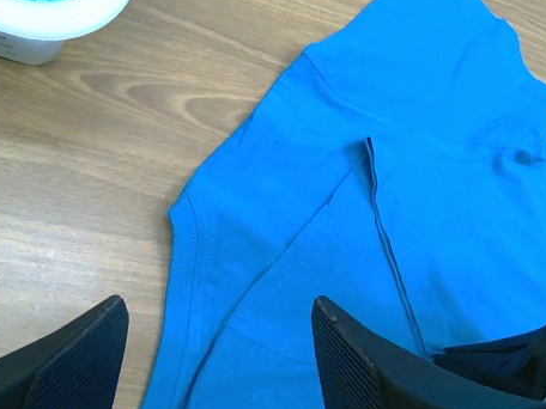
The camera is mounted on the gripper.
Operator: So is the cloth at pixel (x=394, y=183) left of the fingers, or right of them?
Robot: right
Operator: Give me the range from the camera to the cloth at pixel (x=394, y=183).
Robot: ~33.3 cm
